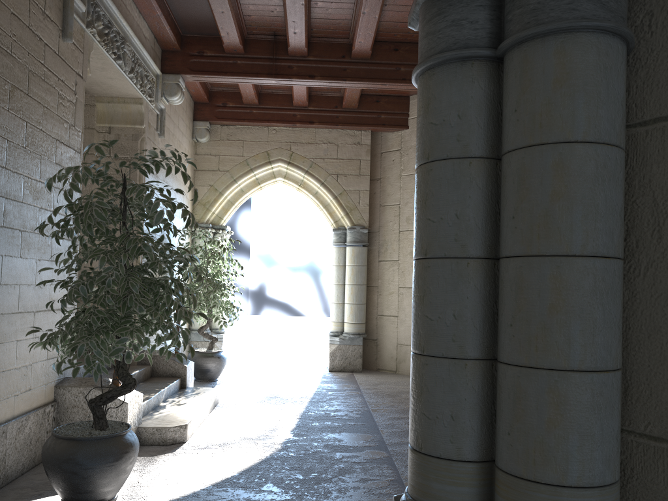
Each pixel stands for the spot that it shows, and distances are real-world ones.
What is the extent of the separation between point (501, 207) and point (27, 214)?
2.53 meters

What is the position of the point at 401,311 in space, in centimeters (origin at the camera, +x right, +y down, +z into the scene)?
(81, 41, 691)

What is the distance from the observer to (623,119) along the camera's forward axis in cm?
122

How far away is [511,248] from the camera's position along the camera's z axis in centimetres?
125

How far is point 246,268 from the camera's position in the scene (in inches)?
347

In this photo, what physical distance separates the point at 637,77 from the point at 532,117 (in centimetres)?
29

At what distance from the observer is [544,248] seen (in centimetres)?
119

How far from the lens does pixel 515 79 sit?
1.26 m

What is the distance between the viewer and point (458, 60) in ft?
4.42

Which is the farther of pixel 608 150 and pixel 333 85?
pixel 333 85

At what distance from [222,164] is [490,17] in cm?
594

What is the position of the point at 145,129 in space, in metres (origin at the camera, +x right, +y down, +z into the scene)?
(-1.60, -1.26, 4.93)

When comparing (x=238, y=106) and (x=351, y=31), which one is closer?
(x=351, y=31)

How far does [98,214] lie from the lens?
2.34 m

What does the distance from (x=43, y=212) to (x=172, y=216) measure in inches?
41.3

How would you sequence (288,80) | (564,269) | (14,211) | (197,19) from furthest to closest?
(288,80), (197,19), (14,211), (564,269)

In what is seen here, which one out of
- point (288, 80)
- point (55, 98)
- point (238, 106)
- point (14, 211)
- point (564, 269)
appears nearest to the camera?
point (564, 269)

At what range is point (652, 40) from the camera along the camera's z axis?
1.26 metres

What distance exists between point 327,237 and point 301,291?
3.05 ft

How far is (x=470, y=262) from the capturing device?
133 cm

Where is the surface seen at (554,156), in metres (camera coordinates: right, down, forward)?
(0.45, -0.25, 1.19)

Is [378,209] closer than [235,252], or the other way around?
[378,209]

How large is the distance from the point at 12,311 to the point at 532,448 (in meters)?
2.55
